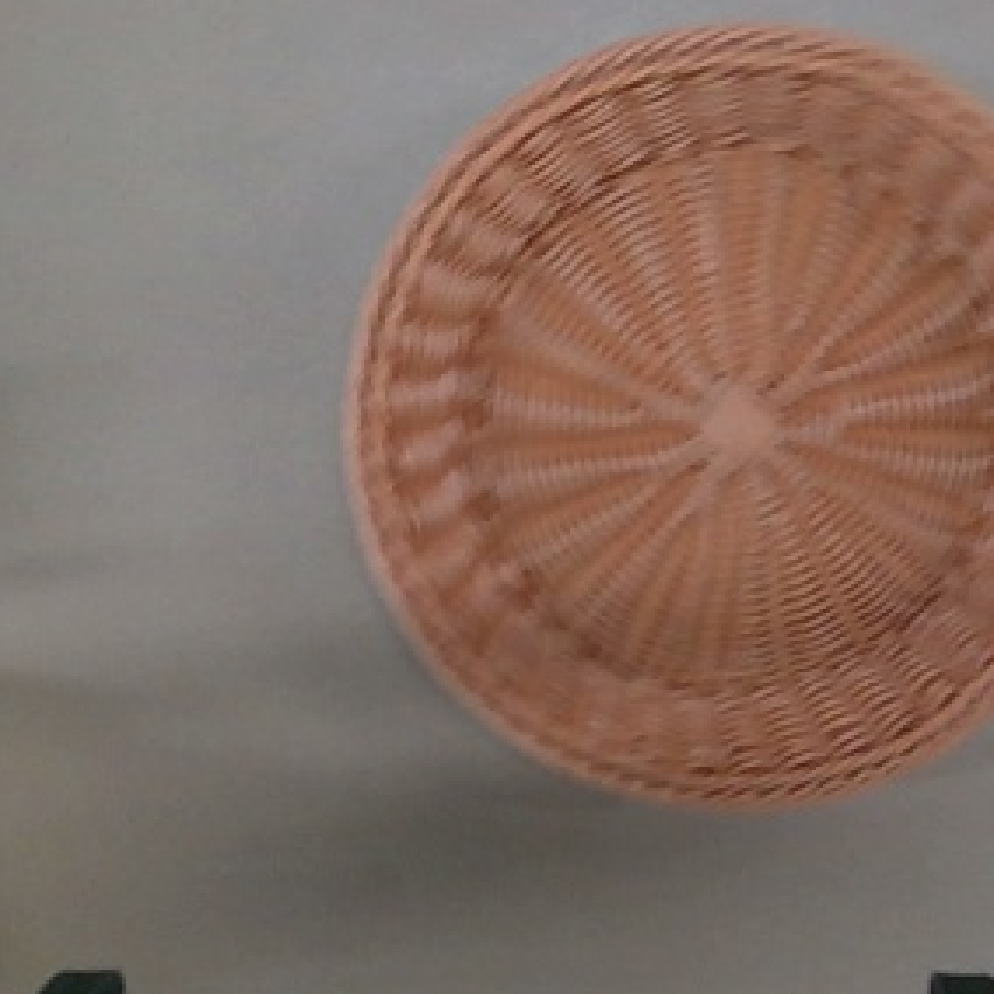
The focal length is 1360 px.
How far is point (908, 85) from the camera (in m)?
0.491
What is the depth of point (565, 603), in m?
0.560
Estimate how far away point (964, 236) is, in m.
0.527
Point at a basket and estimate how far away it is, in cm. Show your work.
Pixel: (743, 365)
Edge pixels: (736, 26), (736, 806)
Apparent span = 806 − 26 = 780 px
True span ≈ 29.2 cm
Depth = focal length × true span / apparent span = 1360 × 29.2 / 780 = 50.9 cm
